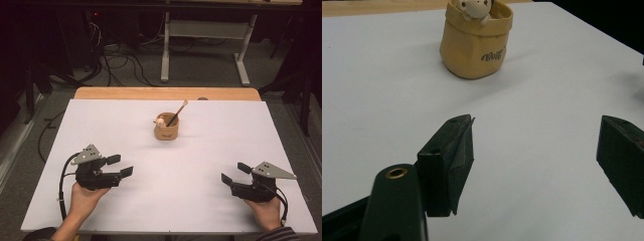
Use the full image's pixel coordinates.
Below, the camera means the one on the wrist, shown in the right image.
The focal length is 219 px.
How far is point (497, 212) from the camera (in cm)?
17.3
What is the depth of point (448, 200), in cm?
7.4
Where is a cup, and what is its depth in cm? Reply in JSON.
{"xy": [476, 45], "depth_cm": 24.7}
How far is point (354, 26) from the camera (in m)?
0.30
